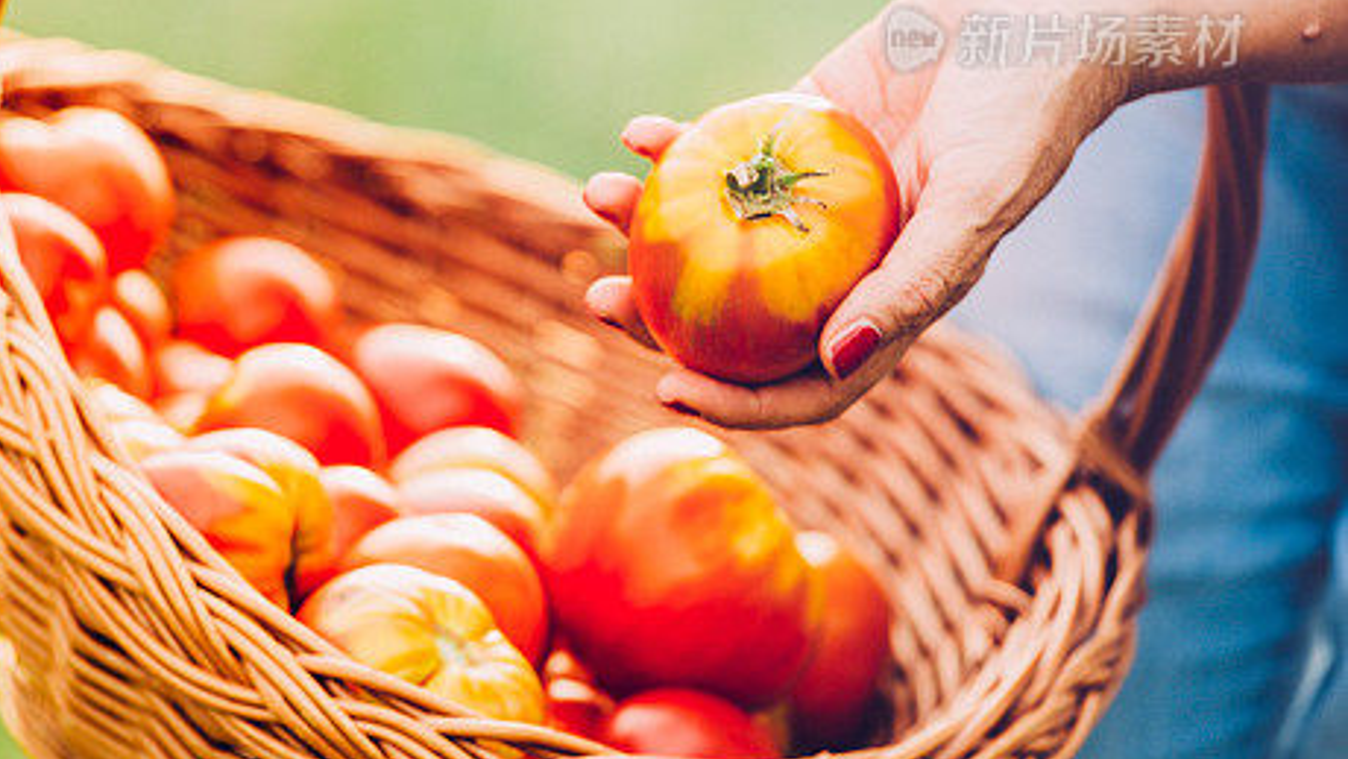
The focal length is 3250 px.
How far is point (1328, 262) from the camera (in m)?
1.030
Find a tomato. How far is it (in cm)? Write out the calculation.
Location: (760, 232)
Opposite edges: (678, 361), (839, 112)
Size in the image = sqrt((839 - 678)^2 + (361 - 112)^2) = 297 px
Real size ≈ 7.8 cm
Depth = focal length * real size / size in the image = 3250 * 7.8 / 297 = 85.4 cm
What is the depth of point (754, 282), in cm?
85.0
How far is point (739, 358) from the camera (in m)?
0.856
